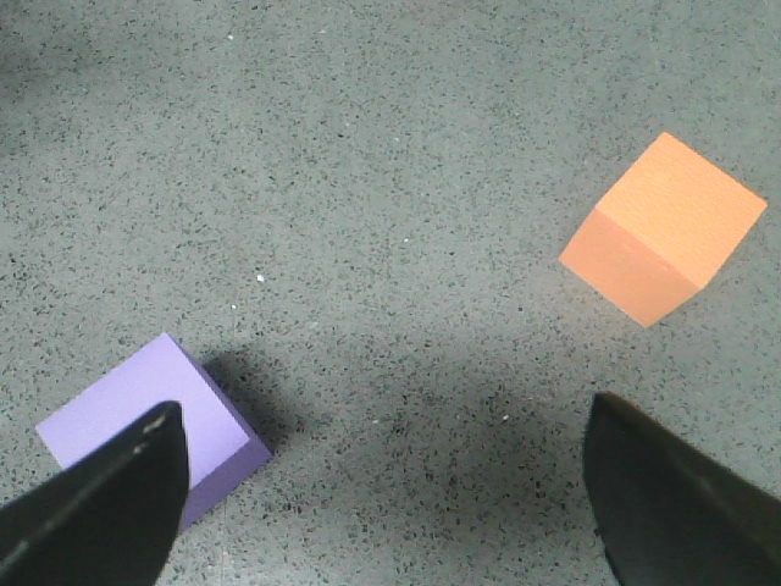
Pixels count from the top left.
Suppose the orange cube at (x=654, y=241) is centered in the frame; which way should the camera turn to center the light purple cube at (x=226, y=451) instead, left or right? left
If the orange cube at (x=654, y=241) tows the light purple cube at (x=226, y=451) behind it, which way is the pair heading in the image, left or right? right
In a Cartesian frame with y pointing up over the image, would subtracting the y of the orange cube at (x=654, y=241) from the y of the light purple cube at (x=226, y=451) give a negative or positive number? negative
